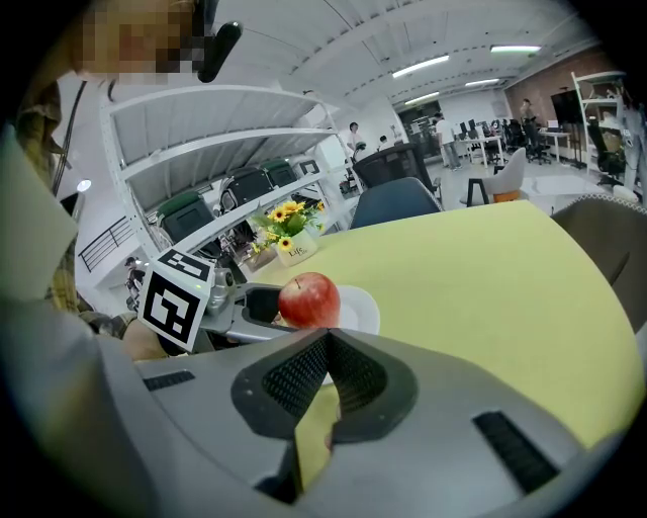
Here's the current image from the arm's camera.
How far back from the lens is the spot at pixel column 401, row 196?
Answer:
59.8 centimetres or so.
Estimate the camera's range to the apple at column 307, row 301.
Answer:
Looks like 16.6 centimetres.
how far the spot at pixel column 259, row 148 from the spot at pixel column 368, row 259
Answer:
That's roughly 131.5 centimetres.
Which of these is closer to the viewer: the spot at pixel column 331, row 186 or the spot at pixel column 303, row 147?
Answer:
The spot at pixel column 303, row 147 is in front.
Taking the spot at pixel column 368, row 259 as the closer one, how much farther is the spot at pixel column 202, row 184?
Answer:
70.6 centimetres, approximately.
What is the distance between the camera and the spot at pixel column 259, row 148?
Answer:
It's about 104.4 centimetres away.
